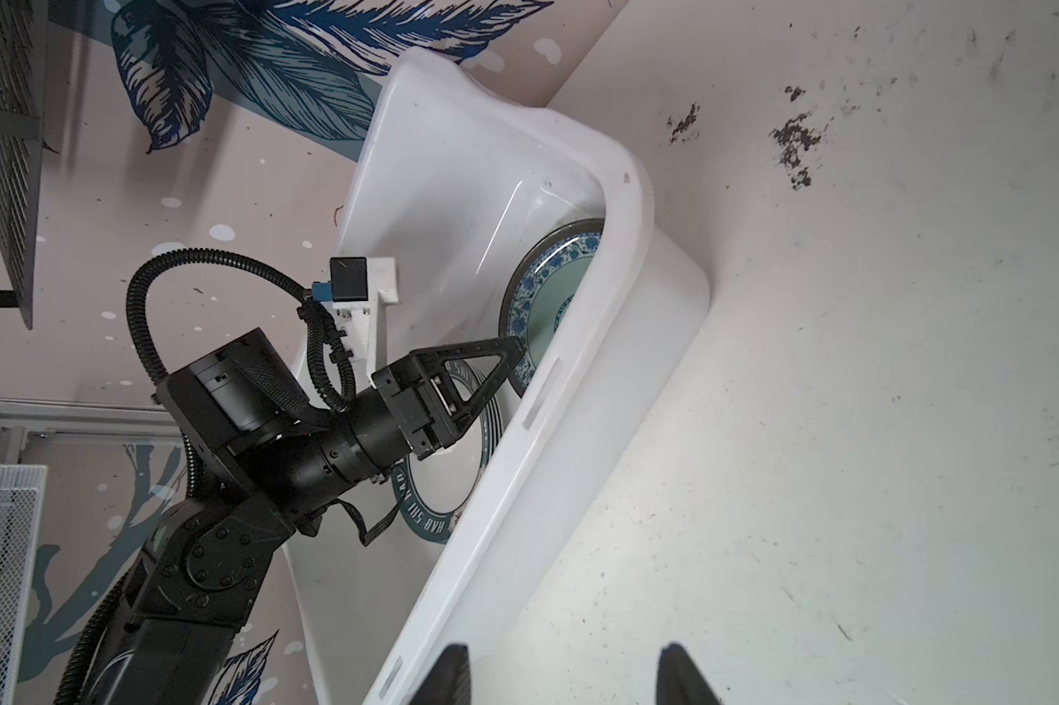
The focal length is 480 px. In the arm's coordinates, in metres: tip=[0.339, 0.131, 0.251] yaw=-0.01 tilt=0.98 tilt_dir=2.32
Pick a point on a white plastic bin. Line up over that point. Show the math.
White plastic bin: pixel (477, 171)
Where the gripper would land: (870, 551)
Gap right in the picture ≈ -0.272 m
Gap up in the picture ≈ 0.308 m
Picture right, in the arm's axes = (cos(yaw), sin(yaw)) = (cos(-0.01), sin(-0.01)) = (1.000, -0.010)
Picture up, in the arm's axes = (-sin(yaw), cos(yaw)) = (0.010, 1.000)
Move = gap right × picture right + gap up × picture up = -0.272 × (1.000, -0.010) + 0.308 × (0.010, 1.000) = (-0.269, 0.311) m
Goal = tip + move = (0.339, 0.131) + (-0.269, 0.311) = (0.070, 0.442) m
Length of the move = √((-0.269)² + 0.311²) = 0.411 m
Lined up before moving (within 0.02 m)? 0.411 ≥ 0.02, so no
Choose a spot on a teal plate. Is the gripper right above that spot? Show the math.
Teal plate: pixel (547, 277)
Where the gripper would land: (870, 551)
Gap right in the picture ≈ -0.207 m
Gap up in the picture ≈ 0.197 m
Picture right, in the arm's axes = (cos(yaw), sin(yaw)) = (cos(-0.01), sin(-0.01)) = (1.000, -0.010)
Picture up, in the arm's axes = (-sin(yaw), cos(yaw)) = (0.010, 1.000)
Move = gap right × picture right + gap up × picture up = -0.207 × (1.000, -0.010) + 0.197 × (0.010, 1.000) = (-0.205, 0.199) m
Goal = tip + move = (0.339, 0.131) + (-0.205, 0.199) = (0.134, 0.330) m
Length of the move = √((-0.205)² + 0.199²) = 0.286 m
Lined up (within 0.02 m)? 0.286 ≥ 0.02, so no
